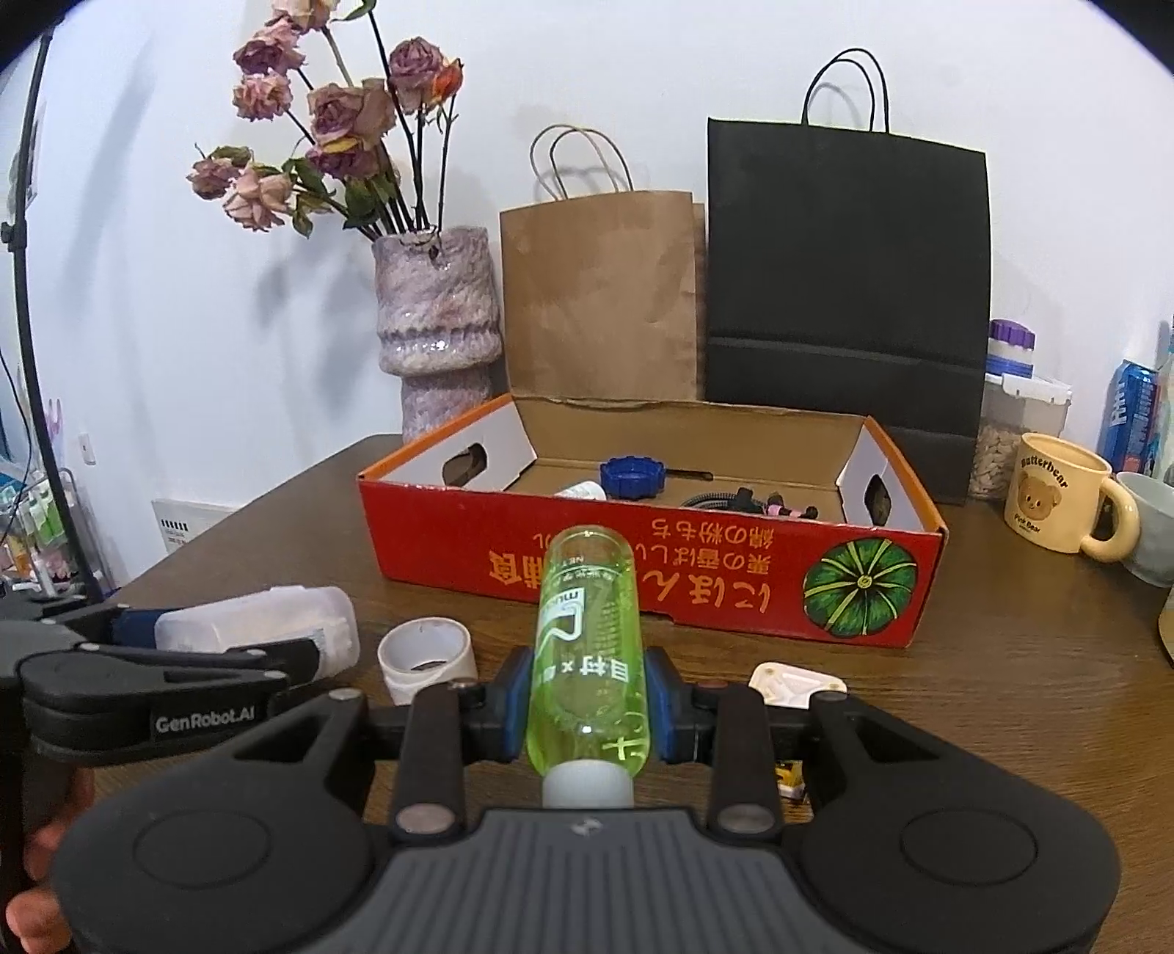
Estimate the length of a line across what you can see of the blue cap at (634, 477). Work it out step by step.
Physical size ~ 5.2 cm
Edges: (600, 477), (665, 477)
Apparent size = 665 - 600 = 65 px
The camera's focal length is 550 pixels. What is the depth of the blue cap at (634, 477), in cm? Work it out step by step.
Distance = focal length * physical size / apparent size = 550 * 5.2 / 65 = 44.0 cm
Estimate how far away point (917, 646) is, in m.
0.256
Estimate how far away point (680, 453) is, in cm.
47.8
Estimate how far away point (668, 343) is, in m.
0.485
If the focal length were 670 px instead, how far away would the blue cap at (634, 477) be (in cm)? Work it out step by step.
Distance = focal length * physical size / apparent size = 670 * 5.2 / 65 = 53.6 cm
